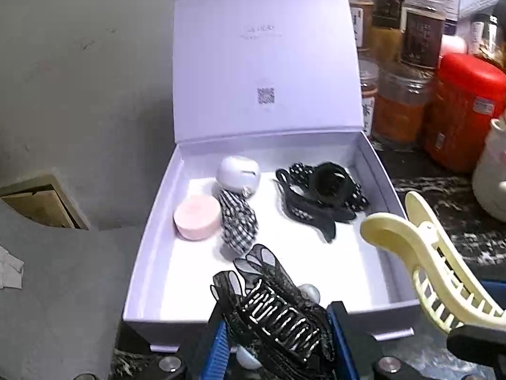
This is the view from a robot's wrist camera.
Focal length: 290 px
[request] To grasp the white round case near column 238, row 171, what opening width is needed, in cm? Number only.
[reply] 4.7
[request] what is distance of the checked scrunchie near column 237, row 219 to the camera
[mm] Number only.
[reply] 280
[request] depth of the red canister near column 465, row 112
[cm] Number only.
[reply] 28.9
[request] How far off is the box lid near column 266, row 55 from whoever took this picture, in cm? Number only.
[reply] 30.0
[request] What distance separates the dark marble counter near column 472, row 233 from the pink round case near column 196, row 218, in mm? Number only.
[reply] 306
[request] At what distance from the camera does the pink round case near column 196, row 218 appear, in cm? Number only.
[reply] 29.0
